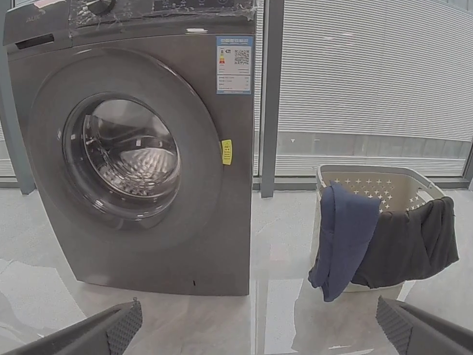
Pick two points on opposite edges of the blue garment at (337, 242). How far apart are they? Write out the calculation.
Real span ≈ 12.1 cm
Edge pixels: (318, 240), (367, 247)
Apparent span = √((367 - 318)² + (247 - 240)²) = 49 px
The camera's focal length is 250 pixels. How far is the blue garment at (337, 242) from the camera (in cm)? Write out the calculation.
Distance = focal length × real span / apparent span = 250 × 12.1 / 49 = 61.7 cm
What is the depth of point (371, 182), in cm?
83.9
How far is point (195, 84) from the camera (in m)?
0.463
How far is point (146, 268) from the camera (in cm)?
67.3
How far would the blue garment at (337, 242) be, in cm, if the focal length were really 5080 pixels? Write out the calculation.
Distance = focal length × real span / apparent span = 5080 × 12.1 / 49 = 1254.4 cm
